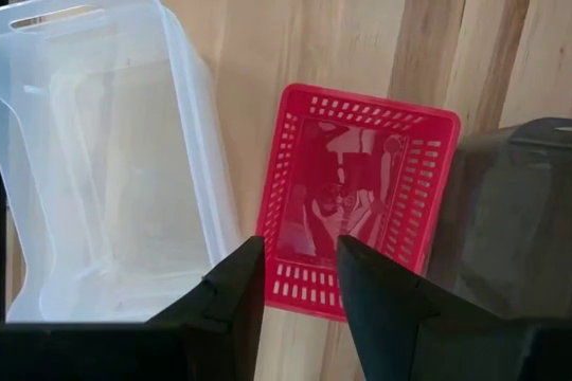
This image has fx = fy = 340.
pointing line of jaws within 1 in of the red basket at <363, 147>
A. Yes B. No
B

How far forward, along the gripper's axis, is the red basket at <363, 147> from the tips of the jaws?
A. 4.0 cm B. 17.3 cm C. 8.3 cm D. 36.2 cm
B

